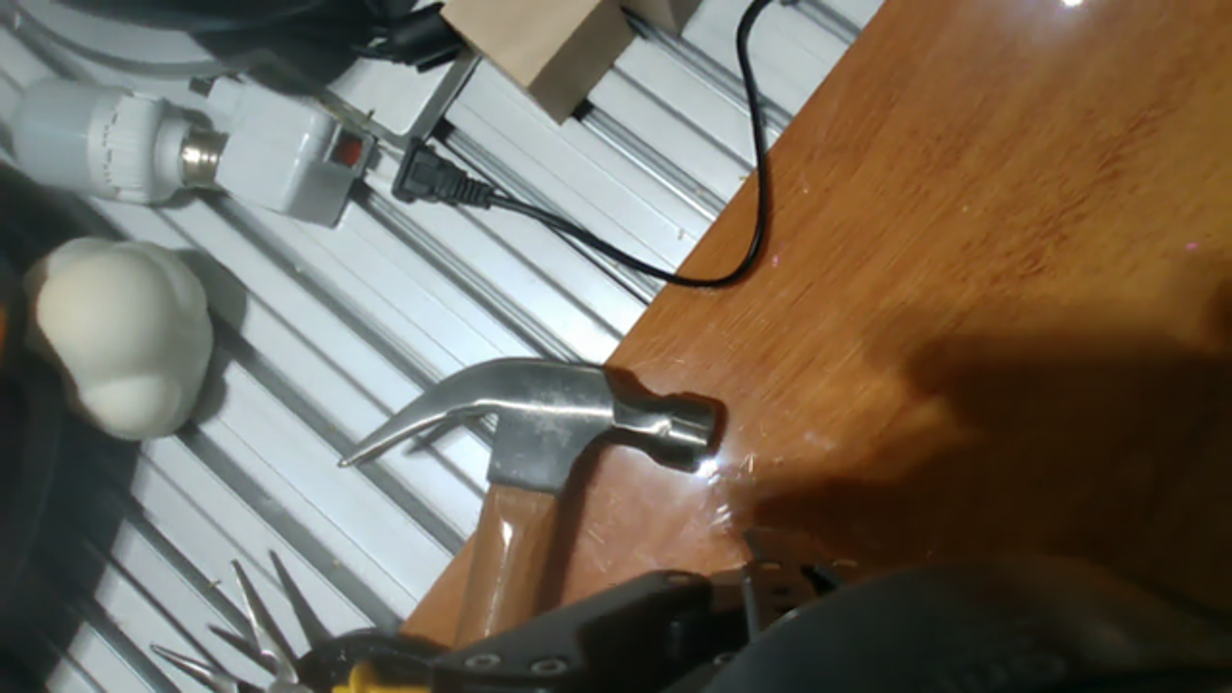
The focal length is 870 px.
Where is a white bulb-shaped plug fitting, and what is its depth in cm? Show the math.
Position in the image: (133, 143)
Endpoints: (106, 199), (127, 93)
Apparent size = √((127 - 106)² + (199 - 93)²) = 108 px
True size ≈ 4.7 cm
Depth = focal length × true size / apparent size = 870 × 4.7 / 108 = 37.9 cm
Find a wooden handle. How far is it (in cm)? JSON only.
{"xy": [511, 557], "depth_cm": 32.1}
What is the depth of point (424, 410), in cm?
32.2
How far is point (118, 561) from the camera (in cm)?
40.1
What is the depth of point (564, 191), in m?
0.379
